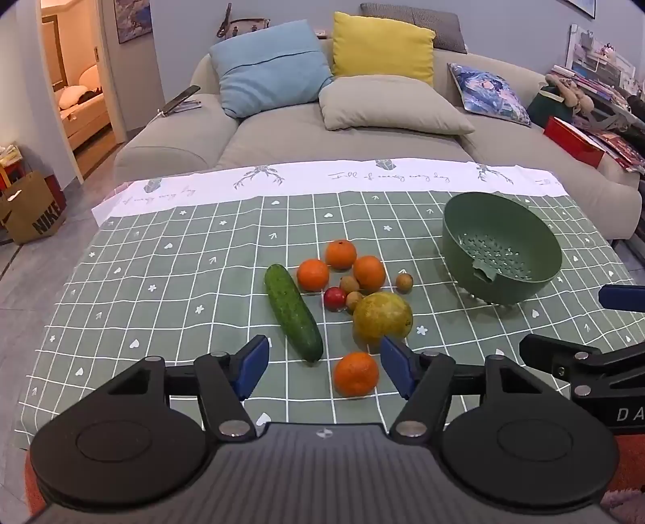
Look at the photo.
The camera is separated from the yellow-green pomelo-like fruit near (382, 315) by 0.31 m.
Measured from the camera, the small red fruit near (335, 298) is 0.37 m away.
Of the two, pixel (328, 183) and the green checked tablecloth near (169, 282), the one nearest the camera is the green checked tablecloth near (169, 282).
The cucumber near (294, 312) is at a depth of 0.34 m.
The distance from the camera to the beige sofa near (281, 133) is 0.81 m.
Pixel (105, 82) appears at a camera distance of 1.80 m.
